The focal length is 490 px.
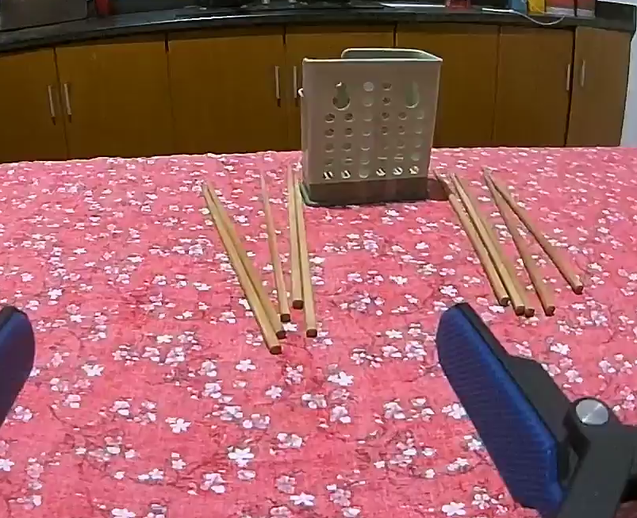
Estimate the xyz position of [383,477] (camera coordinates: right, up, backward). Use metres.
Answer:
(0.035, -0.108, -0.222)

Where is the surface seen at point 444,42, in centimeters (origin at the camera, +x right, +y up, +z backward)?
(47.2, 74.3, -157.3)

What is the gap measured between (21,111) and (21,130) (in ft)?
0.23

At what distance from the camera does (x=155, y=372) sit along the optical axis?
0.28 m

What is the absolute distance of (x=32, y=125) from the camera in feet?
4.70

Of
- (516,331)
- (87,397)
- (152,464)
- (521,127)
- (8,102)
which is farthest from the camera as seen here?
(521,127)

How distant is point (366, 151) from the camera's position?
1.538 ft

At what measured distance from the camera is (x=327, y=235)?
1.425 feet

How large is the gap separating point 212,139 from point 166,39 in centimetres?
37.7

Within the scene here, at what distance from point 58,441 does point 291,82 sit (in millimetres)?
1498

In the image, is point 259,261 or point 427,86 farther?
point 427,86

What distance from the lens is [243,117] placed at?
1578 millimetres

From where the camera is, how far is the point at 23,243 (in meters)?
0.39

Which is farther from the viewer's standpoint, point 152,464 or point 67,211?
point 67,211

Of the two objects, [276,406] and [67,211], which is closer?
[276,406]

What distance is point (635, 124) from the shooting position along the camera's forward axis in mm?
1828

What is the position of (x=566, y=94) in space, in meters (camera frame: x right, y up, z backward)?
(1.058, 0.623, -1.765)

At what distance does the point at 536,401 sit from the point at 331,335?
239 millimetres

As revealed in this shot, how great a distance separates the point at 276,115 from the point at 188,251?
1.29 metres

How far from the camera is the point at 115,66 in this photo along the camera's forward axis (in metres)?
1.40

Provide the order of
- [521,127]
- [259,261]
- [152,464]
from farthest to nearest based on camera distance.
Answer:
[521,127]
[259,261]
[152,464]

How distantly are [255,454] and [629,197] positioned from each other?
0.54 metres

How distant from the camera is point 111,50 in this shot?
53.98 inches
